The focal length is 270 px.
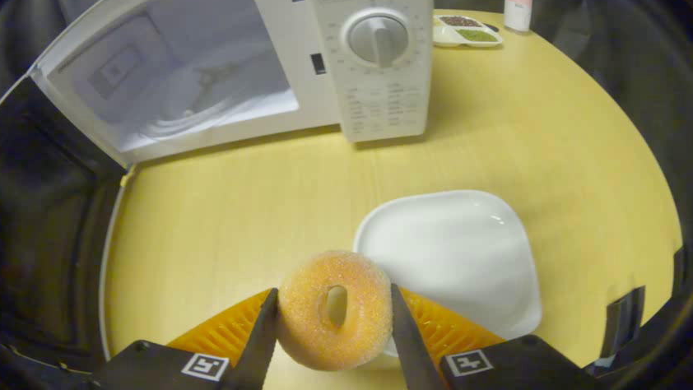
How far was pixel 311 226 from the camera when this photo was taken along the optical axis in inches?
9.09

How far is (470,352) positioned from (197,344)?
3.85 inches

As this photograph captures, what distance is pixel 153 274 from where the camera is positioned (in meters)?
0.22

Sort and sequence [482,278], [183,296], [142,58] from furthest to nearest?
[142,58] → [183,296] → [482,278]

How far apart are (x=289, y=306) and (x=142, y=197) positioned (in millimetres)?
302

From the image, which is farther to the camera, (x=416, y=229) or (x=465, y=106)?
(x=465, y=106)

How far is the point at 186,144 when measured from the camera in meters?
0.28

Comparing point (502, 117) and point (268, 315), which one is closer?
point (268, 315)

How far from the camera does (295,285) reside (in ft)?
0.41

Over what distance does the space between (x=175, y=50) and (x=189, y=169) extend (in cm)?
28.0

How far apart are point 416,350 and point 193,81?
0.43 metres

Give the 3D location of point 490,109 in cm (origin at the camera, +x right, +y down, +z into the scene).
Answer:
(17.6, -11.5, 26.8)

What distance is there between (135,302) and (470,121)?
0.45m

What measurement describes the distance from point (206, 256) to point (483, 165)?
0.953ft

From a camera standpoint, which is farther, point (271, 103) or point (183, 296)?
point (271, 103)

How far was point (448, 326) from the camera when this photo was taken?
0.09 m

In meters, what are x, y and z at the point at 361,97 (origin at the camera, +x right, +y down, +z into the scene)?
(0.013, -0.091, 0.203)

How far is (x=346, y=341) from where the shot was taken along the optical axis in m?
0.11

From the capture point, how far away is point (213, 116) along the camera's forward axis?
0.26m

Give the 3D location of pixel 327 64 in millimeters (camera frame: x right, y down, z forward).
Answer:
(-12, -109, 172)

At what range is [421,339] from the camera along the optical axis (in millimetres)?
86

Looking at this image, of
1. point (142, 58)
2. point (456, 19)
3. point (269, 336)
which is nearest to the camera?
point (269, 336)

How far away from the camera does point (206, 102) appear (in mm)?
275
